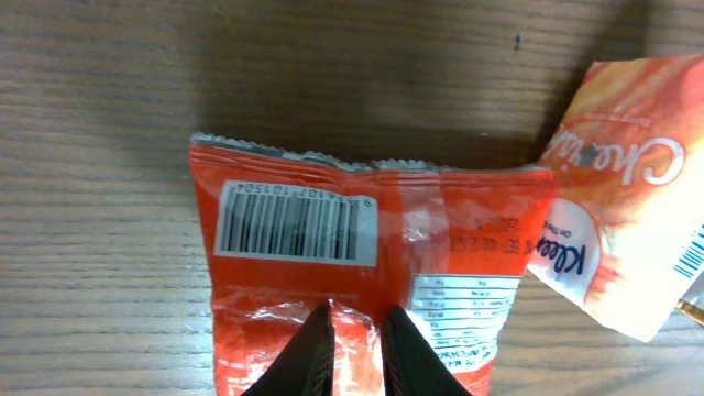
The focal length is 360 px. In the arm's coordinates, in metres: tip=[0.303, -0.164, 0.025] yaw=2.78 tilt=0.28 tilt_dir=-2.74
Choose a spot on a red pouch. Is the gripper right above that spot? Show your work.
Red pouch: pixel (329, 253)
Where the gripper would land: (351, 324)
Gap right in the image: about -0.005 m
Gap up in the image: about 0.019 m
Image right, in the arm's axes = (cos(yaw), sin(yaw)) = (cos(2.78), sin(2.78)) = (-0.935, 0.354)
Image up, in the arm's axes = (-sin(yaw), cos(yaw)) = (-0.354, -0.935)
Move = gap right * image right + gap up * image up = -0.005 * (-0.935, 0.354) + 0.019 * (-0.354, -0.935) = (-0.002, -0.020) m
New position = tip + move = (0.303, -0.164) + (-0.002, -0.020) = (0.301, -0.184) m
Length of the move = sqrt((-0.002)^2 + (-0.020)^2) = 0.02010 m
Lined up (within 0.02 m)? 0.02010 >= 0.02, so no
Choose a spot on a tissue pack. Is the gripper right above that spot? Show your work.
Tissue pack: pixel (627, 209)
Where the gripper would land: (351, 324)
Gap right in the image: about 0.073 m
Gap up in the image: about 0.031 m
Image right, in the arm's axes = (cos(yaw), sin(yaw)) = (cos(2.78), sin(2.78)) = (-0.935, 0.354)
Image up, in the arm's axes = (-sin(yaw), cos(yaw)) = (-0.354, -0.935)
Move = gap right * image right + gap up * image up = 0.073 * (-0.935, 0.354) + 0.031 * (-0.354, -0.935) = (-0.079, -0.003) m
New position = tip + move = (0.303, -0.164) + (-0.079, -0.003) = (0.224, -0.167) m
Length of the move = sqrt((-0.079)^2 + (-0.003)^2) = 0.079 m
Lined up (within 0.02 m)? 0.079 >= 0.02, so no
